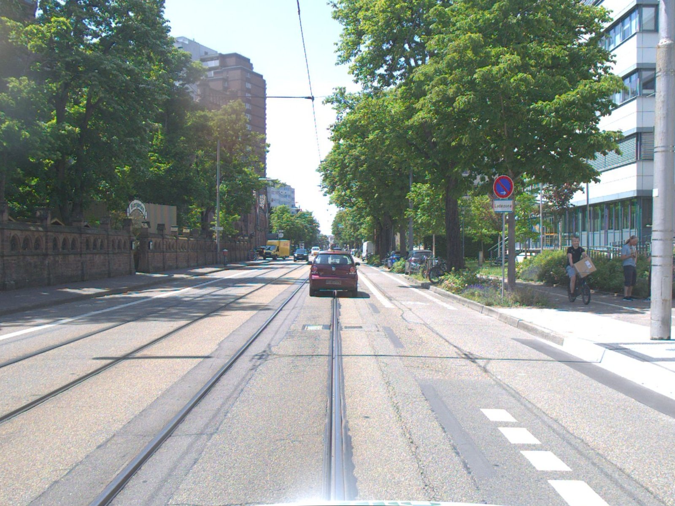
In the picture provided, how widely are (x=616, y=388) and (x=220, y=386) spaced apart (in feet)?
15.0

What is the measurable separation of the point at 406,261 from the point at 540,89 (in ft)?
87.6

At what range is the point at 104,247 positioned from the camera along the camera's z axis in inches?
1308

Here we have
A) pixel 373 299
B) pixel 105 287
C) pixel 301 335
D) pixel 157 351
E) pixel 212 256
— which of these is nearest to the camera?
pixel 157 351

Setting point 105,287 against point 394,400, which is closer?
point 394,400

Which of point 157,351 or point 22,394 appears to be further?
point 157,351

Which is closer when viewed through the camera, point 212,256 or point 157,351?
point 157,351

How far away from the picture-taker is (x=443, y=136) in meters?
22.4

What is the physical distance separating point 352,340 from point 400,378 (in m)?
3.66

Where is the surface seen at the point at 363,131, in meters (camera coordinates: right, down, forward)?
(1.13, -5.11, 30.04)

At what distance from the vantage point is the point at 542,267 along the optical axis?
29524 mm

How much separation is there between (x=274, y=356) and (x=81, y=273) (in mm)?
22518

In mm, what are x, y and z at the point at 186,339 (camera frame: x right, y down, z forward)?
(-2562, 1406, 11636)

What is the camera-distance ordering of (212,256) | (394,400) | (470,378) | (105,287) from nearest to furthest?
1. (394,400)
2. (470,378)
3. (105,287)
4. (212,256)

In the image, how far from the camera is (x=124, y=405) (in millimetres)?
6734

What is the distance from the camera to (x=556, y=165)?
18568mm

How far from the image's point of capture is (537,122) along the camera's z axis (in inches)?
714

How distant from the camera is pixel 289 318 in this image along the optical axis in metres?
15.2

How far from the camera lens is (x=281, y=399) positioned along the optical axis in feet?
23.1

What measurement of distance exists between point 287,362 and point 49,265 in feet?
65.8

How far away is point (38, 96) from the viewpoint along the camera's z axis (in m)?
27.7

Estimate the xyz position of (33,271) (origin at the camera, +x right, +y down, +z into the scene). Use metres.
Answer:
(-11.09, 0.63, 25.08)

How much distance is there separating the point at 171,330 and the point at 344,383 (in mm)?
5984
